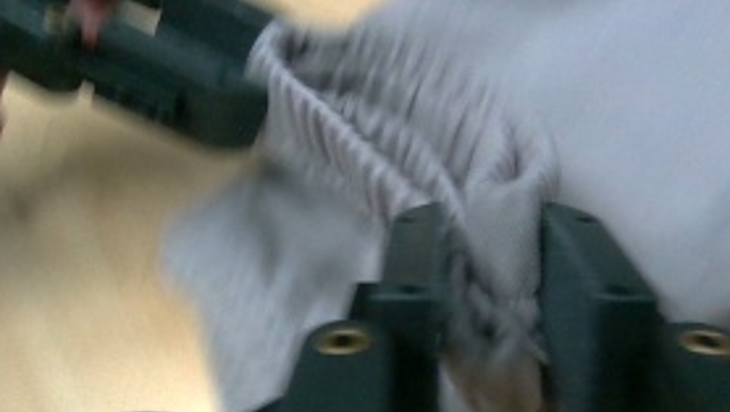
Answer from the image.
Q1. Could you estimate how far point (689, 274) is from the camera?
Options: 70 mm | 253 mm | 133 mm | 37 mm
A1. 133 mm

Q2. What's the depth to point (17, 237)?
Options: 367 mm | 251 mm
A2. 251 mm

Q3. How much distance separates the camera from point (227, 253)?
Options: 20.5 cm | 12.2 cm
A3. 20.5 cm

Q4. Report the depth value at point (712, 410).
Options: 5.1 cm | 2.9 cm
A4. 5.1 cm

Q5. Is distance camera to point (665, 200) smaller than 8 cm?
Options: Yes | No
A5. No

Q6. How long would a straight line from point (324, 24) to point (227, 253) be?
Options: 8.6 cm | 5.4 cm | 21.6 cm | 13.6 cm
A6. 13.6 cm

